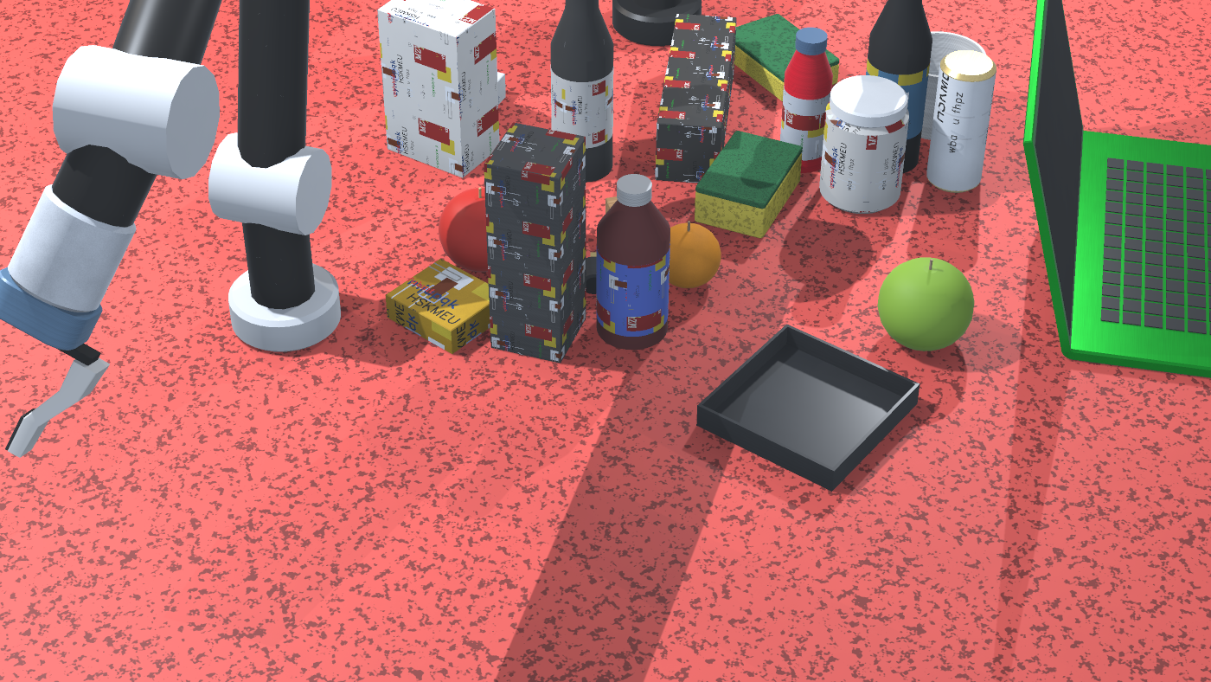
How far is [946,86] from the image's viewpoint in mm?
1980

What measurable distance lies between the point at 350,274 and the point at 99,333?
233 millimetres

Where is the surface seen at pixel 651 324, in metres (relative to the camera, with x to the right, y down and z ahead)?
(0.041, -0.014, 1.847)

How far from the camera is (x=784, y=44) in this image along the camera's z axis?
7.235 feet

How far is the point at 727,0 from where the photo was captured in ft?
7.66

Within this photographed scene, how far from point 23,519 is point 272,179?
1.127ft

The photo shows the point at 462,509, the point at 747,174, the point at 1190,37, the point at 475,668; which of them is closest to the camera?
the point at 475,668

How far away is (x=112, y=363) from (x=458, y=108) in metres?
0.42

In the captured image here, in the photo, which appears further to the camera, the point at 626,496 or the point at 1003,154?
the point at 1003,154

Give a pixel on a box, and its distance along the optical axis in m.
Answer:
(440, 81), 2.007 m

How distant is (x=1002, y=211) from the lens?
2.02 m

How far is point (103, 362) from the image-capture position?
141.4 cm

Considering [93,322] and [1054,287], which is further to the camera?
[1054,287]

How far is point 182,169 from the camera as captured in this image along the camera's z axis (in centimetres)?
135.3

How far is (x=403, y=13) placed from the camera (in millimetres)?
1995

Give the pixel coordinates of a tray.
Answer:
(808, 406)

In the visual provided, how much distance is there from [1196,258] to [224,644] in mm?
961

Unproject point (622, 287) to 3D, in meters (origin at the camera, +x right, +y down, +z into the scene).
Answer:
(0.015, -0.046, 1.817)

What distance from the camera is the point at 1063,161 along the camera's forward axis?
6.284ft
